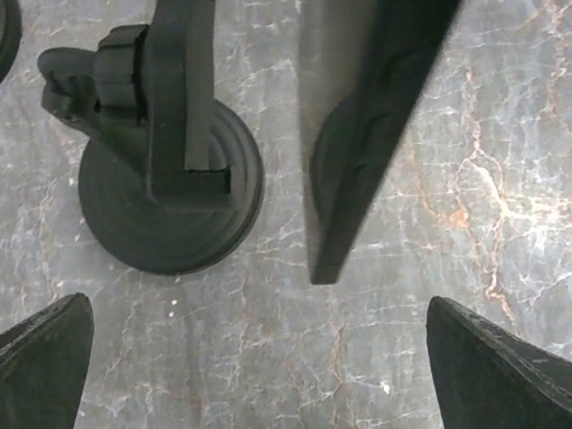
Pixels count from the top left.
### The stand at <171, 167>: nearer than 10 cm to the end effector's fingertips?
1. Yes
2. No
1

